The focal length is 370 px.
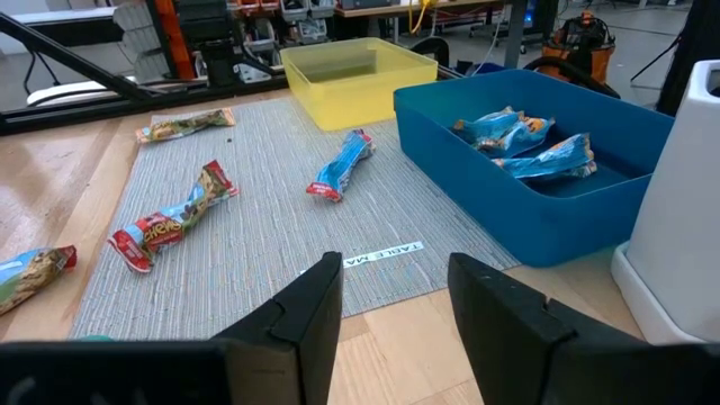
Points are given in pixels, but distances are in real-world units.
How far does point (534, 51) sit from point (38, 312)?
4.203m

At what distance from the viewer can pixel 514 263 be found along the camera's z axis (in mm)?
272

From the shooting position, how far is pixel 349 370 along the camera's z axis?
0.688ft

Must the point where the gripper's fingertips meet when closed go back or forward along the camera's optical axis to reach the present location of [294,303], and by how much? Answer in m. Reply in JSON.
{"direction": "back", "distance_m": 0.038}

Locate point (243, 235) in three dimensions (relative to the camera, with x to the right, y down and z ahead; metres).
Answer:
(-0.104, 0.027, 0.321)

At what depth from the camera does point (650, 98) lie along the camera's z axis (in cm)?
274.1

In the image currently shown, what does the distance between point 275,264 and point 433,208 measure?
0.149 metres

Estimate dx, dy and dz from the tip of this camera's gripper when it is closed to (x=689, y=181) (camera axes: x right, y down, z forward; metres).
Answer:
(0.142, -0.030, 0.060)

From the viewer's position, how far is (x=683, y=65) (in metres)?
1.999

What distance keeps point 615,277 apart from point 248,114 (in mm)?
527

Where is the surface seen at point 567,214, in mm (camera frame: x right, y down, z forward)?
(131, 6, 232)

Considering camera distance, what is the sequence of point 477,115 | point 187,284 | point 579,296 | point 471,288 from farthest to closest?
point 477,115 → point 187,284 → point 579,296 → point 471,288

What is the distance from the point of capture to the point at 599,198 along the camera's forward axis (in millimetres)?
231

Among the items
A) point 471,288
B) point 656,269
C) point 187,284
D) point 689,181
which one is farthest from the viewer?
point 187,284

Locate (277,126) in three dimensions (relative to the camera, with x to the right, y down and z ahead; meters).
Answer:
(-0.122, -0.114, 0.529)

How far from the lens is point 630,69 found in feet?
10.694

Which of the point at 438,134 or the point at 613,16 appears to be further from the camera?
the point at 613,16

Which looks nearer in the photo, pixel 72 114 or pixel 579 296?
pixel 579 296

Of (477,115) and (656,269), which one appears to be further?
(477,115)

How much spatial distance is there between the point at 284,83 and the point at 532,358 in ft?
2.279

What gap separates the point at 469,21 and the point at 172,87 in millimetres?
4593

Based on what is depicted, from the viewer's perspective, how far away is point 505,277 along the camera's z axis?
0.284ft

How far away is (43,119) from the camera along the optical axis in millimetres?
589

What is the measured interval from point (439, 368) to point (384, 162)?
252mm

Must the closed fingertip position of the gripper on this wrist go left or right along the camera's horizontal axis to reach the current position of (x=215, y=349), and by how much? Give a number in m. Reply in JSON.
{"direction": "left", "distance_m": 0.025}

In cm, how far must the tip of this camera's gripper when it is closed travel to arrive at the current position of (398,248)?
18.8

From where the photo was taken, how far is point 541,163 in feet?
1.067
